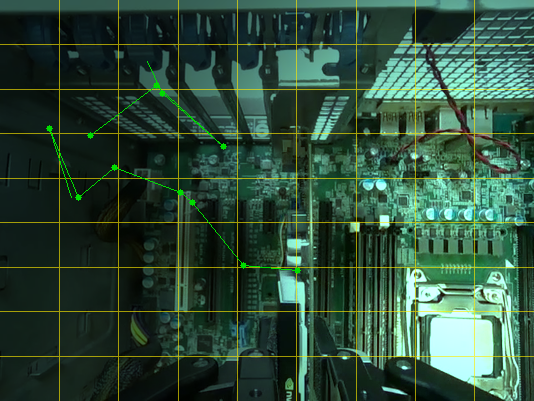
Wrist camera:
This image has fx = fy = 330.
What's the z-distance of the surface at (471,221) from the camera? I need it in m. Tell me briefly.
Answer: Roughly 0.238 m.
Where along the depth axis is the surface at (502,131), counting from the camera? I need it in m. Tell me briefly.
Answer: Maybe 0.235 m.
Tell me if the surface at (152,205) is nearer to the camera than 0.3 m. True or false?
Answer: True
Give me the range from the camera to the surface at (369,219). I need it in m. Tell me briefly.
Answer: I'd say 0.224 m.
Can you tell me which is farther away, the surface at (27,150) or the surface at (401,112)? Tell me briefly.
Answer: That would be the surface at (401,112).
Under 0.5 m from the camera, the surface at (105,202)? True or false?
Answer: True
